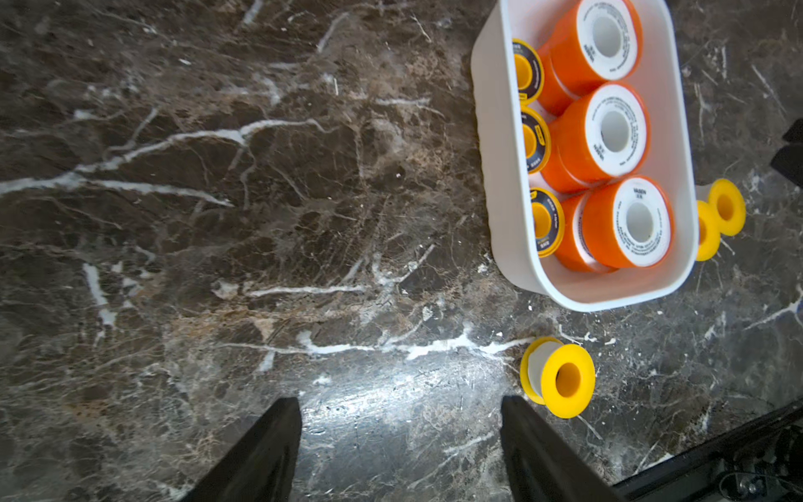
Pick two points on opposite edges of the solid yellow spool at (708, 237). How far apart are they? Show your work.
Actual size ~ 5.4 cm
Opposite edges: (708, 259), (709, 204)
Size in pixels = sqrt((709 - 708)**2 + (259 - 204)**2) = 55 px
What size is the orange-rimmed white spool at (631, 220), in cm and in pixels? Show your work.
Actual size ~ 7.7 cm
Opposite edges: (582, 223), (672, 219)
Size in pixels = sqrt((672 - 582)**2 + (223 - 219)**2) = 90 px
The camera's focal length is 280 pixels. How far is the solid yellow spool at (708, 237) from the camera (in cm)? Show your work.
Depth = focal length * actual size / size in pixels = 280 * 5.4 / 55 = 27.5 cm
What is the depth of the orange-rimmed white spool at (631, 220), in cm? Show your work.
Depth = focal length * actual size / size in pixels = 280 * 7.7 / 90 = 24.0 cm
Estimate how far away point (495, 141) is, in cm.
21.5
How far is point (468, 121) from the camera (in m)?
0.25
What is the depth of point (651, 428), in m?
0.29
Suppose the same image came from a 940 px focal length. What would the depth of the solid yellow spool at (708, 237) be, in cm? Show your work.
Depth = focal length * actual size / size in pixels = 940 * 5.4 / 55 = 92.3 cm
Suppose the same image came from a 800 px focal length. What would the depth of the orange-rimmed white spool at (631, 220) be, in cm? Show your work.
Depth = focal length * actual size / size in pixels = 800 * 7.7 / 90 = 68.4 cm
